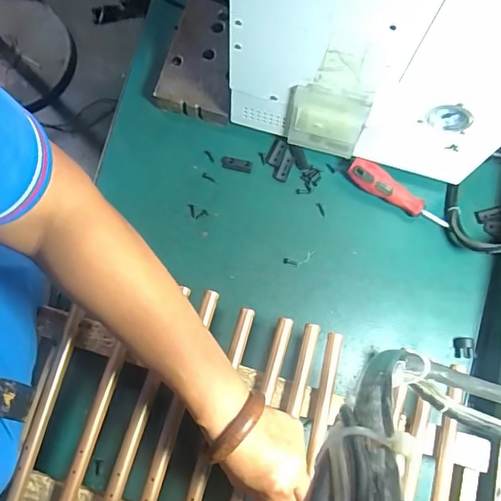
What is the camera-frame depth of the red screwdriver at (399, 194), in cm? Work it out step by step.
Edge pixels: (346, 167), (448, 222)
Real size across the line of sight ≈ 14.3 cm
Size in pixels = √((448 - 346)² + (222 - 167)²) = 116 px
Focal length ≈ 460 px
Distance from the camera = focal length · real size / size in pixels = 460 · 14.3 / 116 = 56.7 cm
